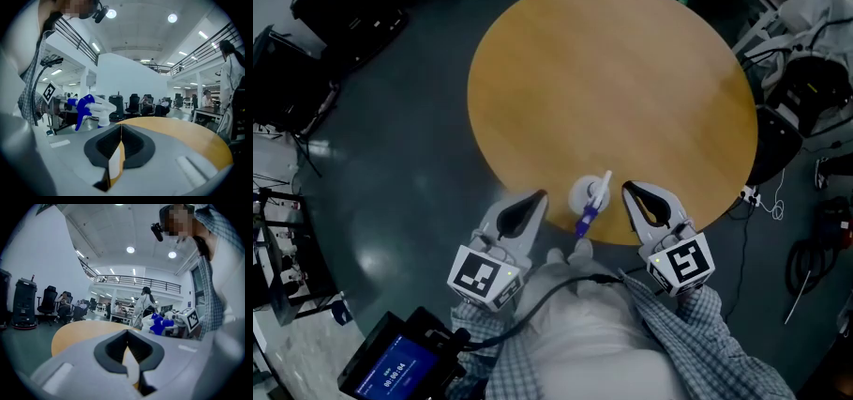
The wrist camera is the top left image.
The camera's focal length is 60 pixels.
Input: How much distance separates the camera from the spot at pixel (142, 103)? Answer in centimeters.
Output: 224.1 cm, roughly.
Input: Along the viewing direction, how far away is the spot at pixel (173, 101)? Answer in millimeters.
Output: I'd estimate 4046 mm.
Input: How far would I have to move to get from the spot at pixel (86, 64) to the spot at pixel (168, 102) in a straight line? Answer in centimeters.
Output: It's about 367.7 cm.
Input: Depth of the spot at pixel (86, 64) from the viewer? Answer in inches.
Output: It's about 76.2 in away.
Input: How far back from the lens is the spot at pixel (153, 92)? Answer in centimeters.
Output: 241.1 cm.
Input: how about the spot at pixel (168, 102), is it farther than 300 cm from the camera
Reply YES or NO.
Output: NO
